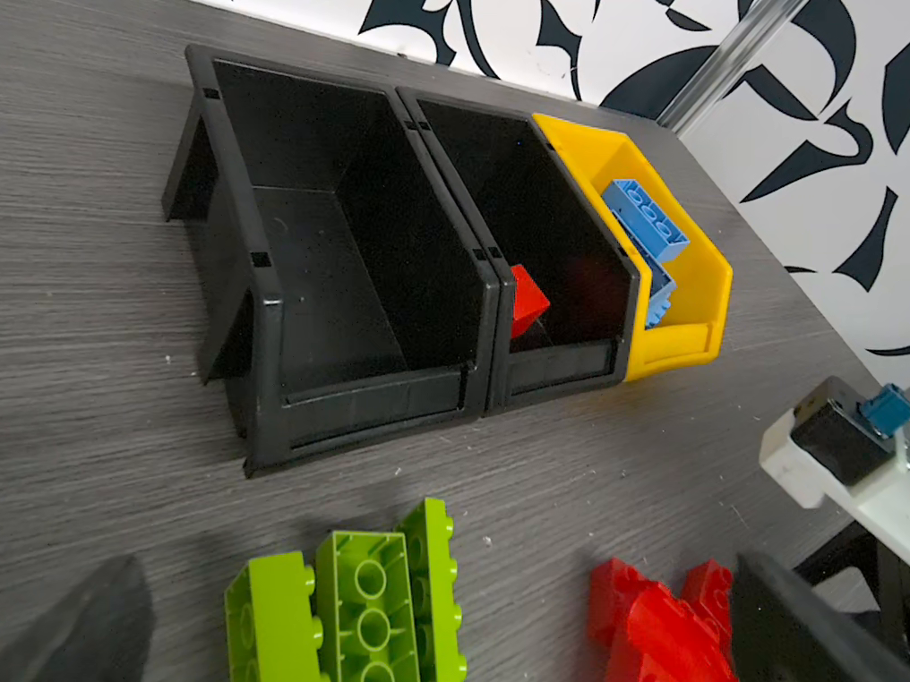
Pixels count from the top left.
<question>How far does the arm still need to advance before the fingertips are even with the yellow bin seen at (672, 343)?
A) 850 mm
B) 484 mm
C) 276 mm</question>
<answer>C)</answer>
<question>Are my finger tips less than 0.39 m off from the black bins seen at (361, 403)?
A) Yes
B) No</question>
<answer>A)</answer>
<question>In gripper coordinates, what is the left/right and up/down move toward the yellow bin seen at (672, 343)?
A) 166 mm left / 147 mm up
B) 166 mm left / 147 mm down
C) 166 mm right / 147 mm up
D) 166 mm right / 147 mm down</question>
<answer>D)</answer>
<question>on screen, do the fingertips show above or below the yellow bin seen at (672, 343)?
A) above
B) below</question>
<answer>B)</answer>
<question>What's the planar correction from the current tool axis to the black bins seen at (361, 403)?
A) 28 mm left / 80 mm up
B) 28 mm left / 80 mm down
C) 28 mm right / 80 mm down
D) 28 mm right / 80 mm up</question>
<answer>B)</answer>
